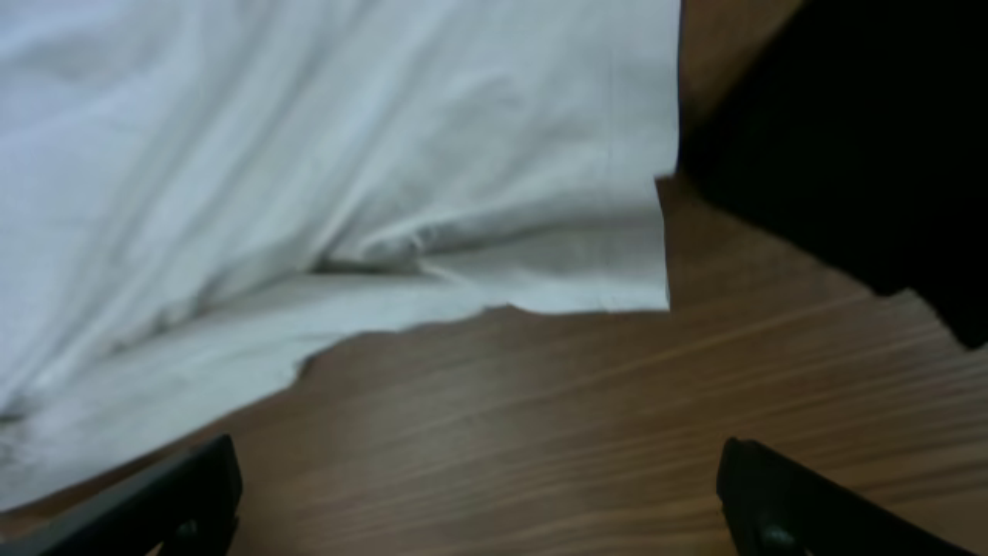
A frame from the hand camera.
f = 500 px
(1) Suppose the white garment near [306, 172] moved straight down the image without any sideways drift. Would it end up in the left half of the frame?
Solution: yes
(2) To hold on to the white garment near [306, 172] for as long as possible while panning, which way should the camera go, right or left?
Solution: left
